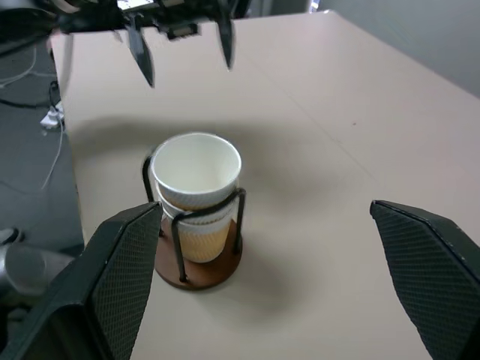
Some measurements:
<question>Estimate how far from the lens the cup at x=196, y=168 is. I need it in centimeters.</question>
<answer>That's 27.4 cm.</answer>
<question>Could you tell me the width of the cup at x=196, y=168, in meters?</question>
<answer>Around 0.071 m, I'd say.</answer>
